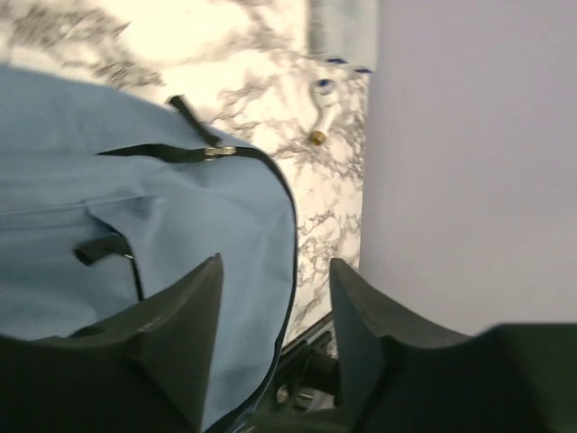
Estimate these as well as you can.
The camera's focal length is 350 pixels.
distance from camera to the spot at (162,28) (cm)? 33.5
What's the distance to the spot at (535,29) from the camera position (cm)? 64.9
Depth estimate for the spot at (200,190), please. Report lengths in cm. 26.0
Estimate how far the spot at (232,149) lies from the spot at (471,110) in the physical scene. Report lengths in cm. 62.8
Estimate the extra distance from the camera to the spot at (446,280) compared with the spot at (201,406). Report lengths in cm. 68.9
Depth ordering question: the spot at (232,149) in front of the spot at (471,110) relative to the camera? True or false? true
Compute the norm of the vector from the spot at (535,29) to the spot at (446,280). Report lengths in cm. 52.0
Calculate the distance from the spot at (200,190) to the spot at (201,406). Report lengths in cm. 17.9
